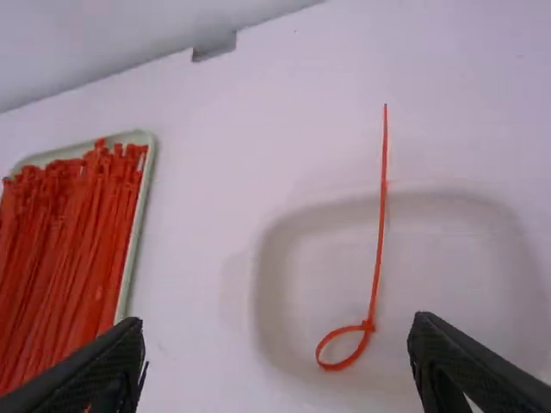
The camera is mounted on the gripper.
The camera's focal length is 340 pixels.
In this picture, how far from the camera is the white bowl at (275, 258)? Approximately 27.3 centimetres.
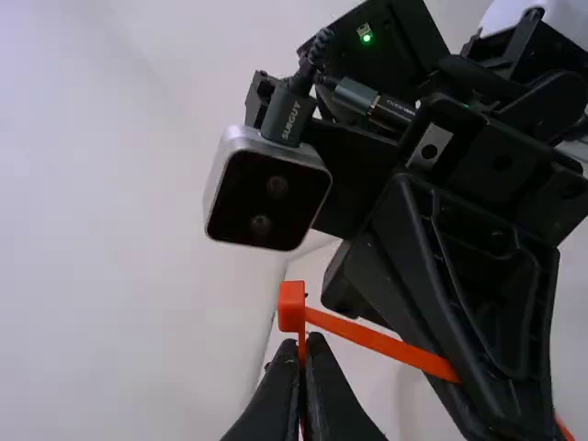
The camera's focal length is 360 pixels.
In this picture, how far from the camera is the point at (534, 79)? Approximately 19.7 centimetres.
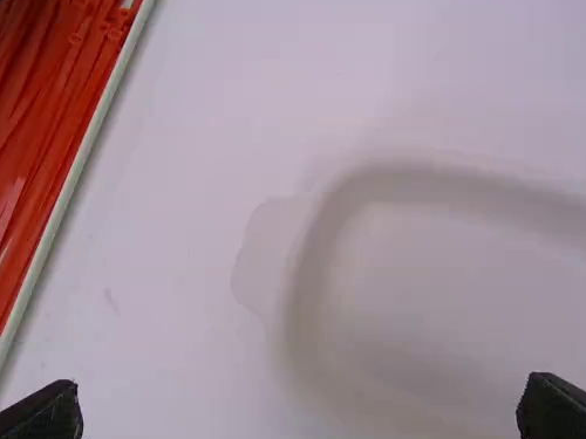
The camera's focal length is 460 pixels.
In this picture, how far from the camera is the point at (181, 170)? Approximately 29.5 centimetres.
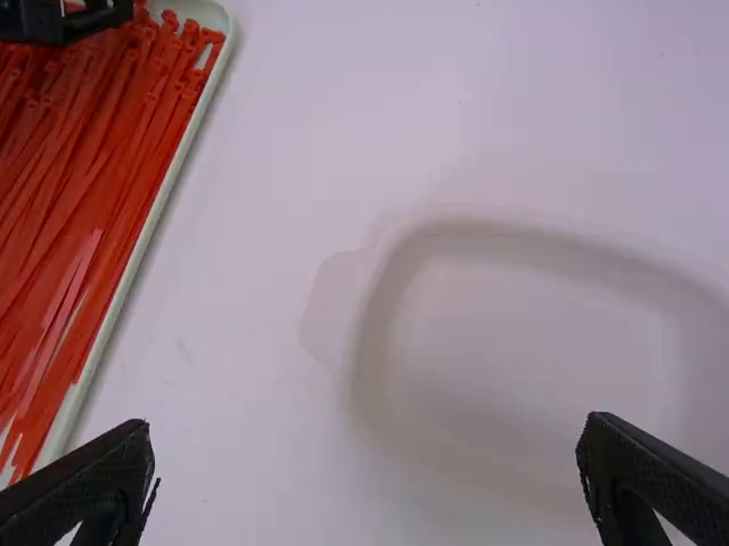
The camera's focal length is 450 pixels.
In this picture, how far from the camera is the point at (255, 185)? Approximately 30.2 centimetres.
